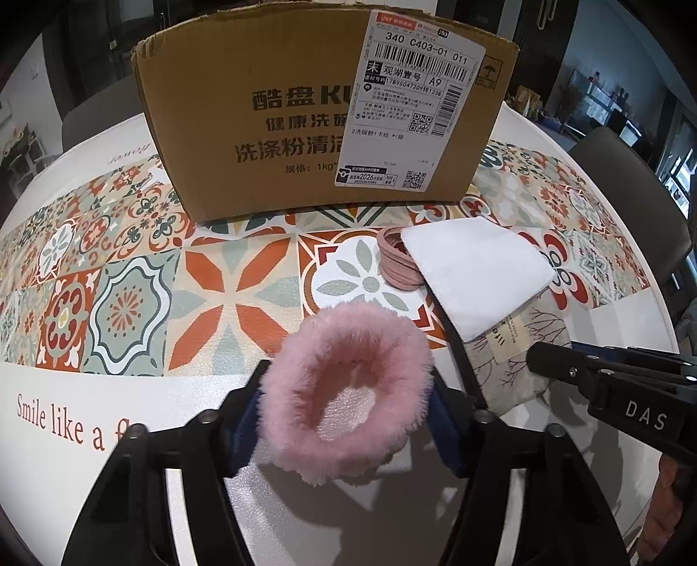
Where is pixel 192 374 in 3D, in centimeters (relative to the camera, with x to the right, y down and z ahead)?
(-8.9, 4.6, 13.3)

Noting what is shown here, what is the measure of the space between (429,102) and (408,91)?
0.053 ft

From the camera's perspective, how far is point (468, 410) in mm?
77

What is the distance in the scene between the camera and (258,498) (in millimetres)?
103

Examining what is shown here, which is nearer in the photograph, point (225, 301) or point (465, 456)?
point (465, 456)

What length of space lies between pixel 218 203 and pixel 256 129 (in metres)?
0.065

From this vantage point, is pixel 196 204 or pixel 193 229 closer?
pixel 196 204

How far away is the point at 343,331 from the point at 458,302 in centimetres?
8.1

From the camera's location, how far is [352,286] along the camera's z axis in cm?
16.8

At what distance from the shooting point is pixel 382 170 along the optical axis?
0.172m

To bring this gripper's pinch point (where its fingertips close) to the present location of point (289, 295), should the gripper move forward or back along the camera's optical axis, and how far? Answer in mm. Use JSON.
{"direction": "forward", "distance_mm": 31}

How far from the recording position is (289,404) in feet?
0.275

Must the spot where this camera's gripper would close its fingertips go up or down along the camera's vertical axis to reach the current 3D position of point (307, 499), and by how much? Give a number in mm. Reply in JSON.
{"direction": "down", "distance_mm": 68}

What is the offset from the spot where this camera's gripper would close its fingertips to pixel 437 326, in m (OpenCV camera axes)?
(0.057, -0.016, 0.027)

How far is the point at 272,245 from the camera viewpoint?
18.0 centimetres

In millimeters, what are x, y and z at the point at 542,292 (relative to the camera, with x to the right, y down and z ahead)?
(125, -2, 136)

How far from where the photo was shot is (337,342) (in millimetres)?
98

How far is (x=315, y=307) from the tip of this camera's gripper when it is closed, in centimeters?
4.3

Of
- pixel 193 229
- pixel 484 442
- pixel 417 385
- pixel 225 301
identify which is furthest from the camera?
pixel 193 229

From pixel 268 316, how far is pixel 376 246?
0.288 ft

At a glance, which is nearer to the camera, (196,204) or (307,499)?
(307,499)

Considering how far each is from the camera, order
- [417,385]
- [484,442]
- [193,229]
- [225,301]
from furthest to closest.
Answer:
[193,229] → [225,301] → [417,385] → [484,442]

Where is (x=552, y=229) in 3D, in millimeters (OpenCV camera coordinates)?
(225, -73, 220)

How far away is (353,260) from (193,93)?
0.147 m

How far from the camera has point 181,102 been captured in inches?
3.83

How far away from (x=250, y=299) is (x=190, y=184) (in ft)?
0.298

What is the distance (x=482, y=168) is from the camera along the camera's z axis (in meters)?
0.259
